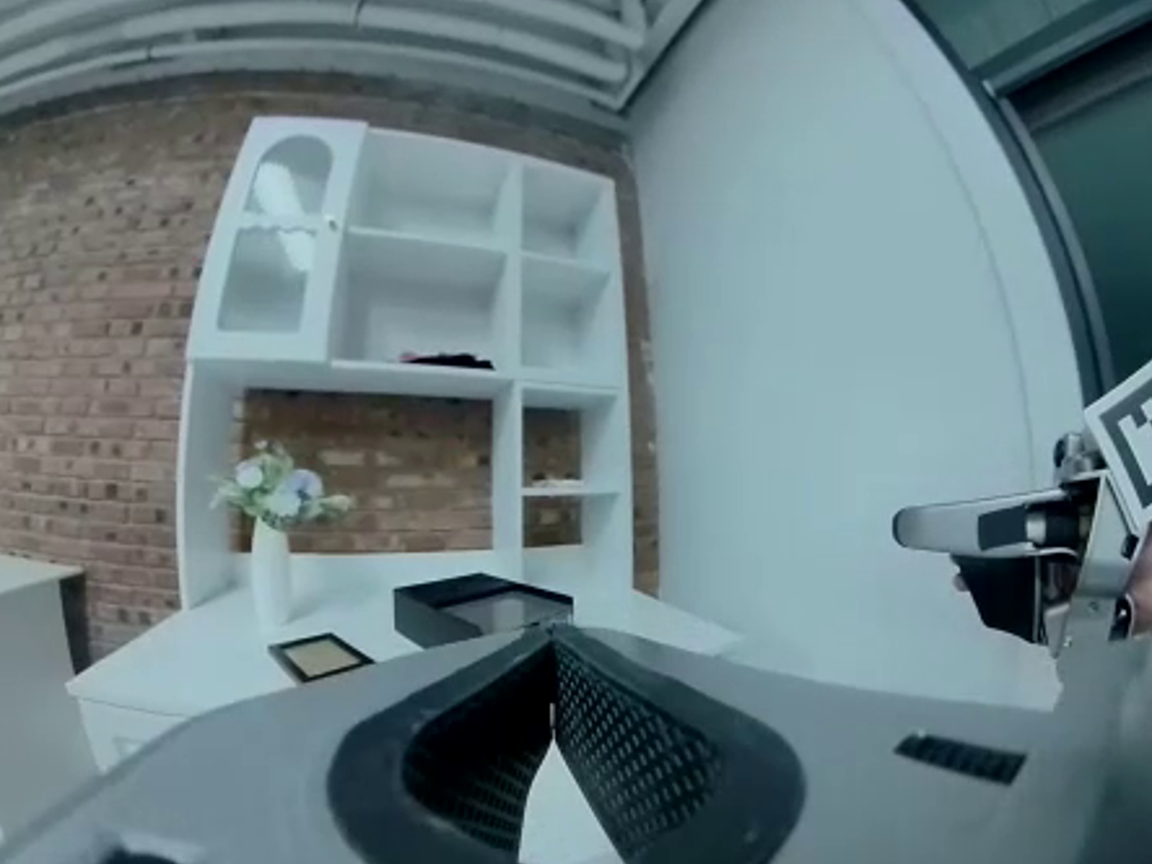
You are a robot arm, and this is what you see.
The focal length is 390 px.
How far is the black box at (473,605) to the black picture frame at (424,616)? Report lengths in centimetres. Roughly 9.0 centimeters.
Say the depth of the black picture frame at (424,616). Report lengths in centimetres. It's about 56.4 centimeters away.
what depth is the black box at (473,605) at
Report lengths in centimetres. The depth is 62.2 centimeters.
